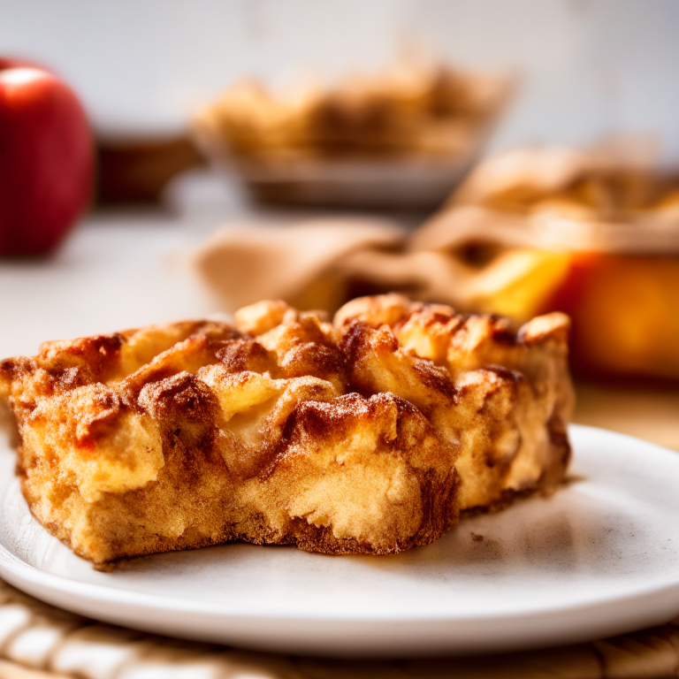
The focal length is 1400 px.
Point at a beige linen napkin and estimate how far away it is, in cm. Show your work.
Location: (363, 264)
Edges: (194, 262), (562, 270)
Size in pixels = sqrt((562 - 194)^2 + (270 - 262)^2) = 368 px
Physical size: about 17.0 cm
Depth = focal length * physical size / size in pixels = 1400 * 17.0 / 368 = 64.7 cm
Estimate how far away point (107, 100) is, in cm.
91.7
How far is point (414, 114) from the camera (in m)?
0.80
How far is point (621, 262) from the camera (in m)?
0.60
